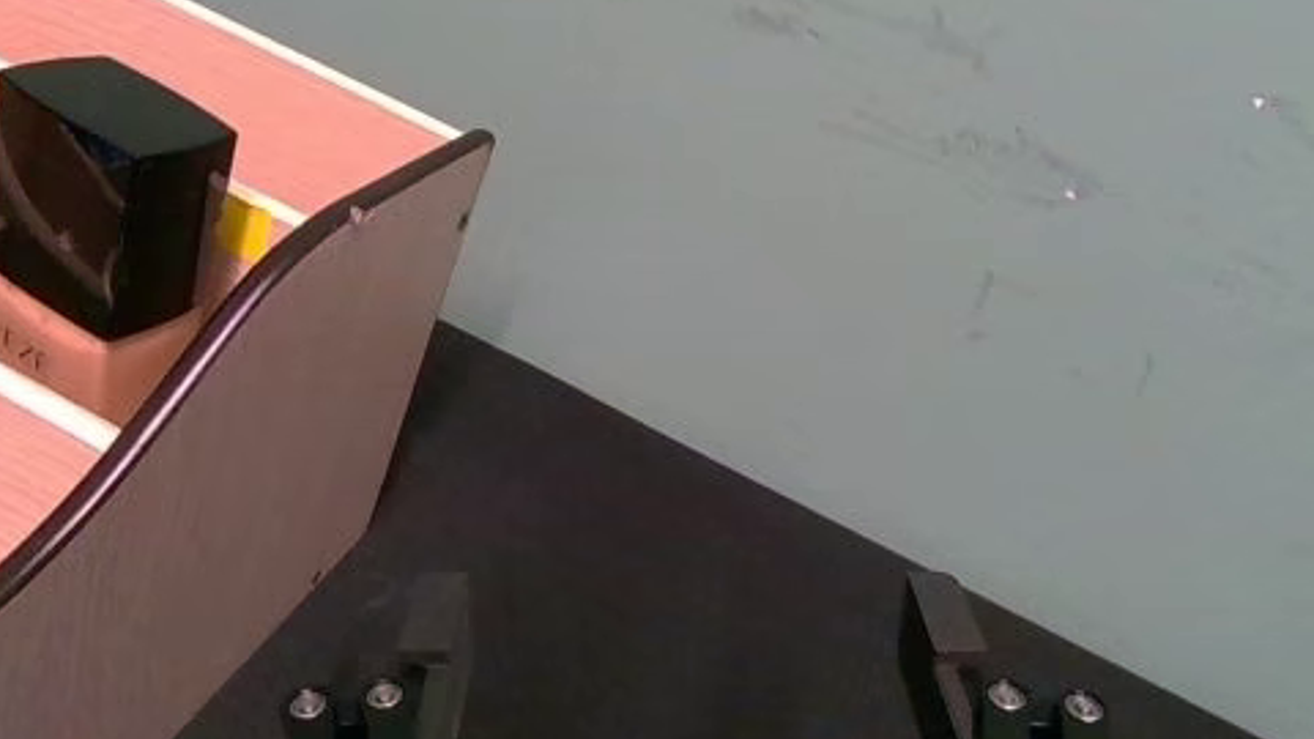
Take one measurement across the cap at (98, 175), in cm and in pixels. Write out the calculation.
True span ~ 4.8 cm
Edges: (61, 312), (128, 69)
Span in the image = sqrt((128 - 61)**2 + (312 - 69)**2) = 252 px
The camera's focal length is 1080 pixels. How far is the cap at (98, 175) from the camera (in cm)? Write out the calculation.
Distance from the camera = focal length * true span / span in the image = 1080 * 4.8 / 252 = 20.6 cm
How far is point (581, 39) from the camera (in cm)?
40.3
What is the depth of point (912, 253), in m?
0.392
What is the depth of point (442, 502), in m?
0.354
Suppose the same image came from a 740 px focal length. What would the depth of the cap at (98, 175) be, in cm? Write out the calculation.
Distance from the camera = focal length * true span / span in the image = 740 * 4.8 / 252 = 14.1 cm
